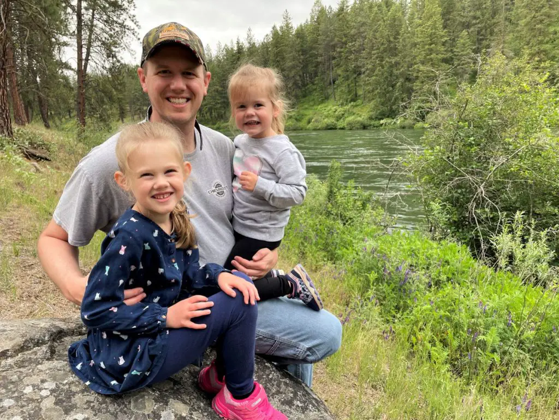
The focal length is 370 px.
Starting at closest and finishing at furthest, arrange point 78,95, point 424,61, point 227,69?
point 78,95 → point 424,61 → point 227,69

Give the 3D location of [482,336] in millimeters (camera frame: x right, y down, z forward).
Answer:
(1477, 918, 2652)

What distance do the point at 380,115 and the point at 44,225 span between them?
40.4 m

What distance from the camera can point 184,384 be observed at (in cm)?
168

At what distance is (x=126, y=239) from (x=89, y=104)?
1736cm

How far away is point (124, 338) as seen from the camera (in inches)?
54.7

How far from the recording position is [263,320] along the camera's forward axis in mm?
2035

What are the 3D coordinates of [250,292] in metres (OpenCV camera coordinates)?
(-0.12, 0.35, 1.54)

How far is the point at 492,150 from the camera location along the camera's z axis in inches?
265

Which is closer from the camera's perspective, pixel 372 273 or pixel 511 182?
pixel 372 273

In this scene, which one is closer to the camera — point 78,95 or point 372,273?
point 372,273

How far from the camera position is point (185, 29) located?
1.95 metres

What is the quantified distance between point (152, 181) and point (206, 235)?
0.63 meters

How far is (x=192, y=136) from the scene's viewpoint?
6.89 feet

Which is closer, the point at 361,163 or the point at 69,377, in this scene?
the point at 69,377

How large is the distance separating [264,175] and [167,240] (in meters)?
0.96

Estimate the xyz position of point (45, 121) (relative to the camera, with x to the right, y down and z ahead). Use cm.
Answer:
(-1380, -520, 2155)

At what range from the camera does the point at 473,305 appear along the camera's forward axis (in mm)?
3164

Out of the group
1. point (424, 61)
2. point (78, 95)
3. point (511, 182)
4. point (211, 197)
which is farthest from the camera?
point (424, 61)

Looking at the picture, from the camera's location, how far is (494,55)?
26.0ft

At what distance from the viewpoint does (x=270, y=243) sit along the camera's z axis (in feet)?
7.40

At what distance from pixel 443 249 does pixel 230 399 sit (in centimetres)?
412

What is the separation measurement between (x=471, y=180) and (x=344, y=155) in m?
12.4
